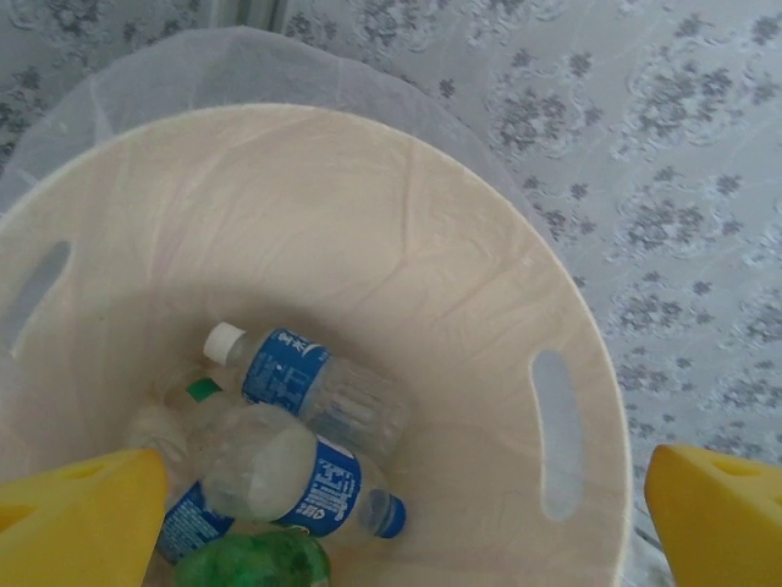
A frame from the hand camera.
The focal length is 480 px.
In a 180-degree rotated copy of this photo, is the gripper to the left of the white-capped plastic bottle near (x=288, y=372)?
Yes.

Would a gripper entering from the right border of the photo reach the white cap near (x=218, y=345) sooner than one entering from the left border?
No.

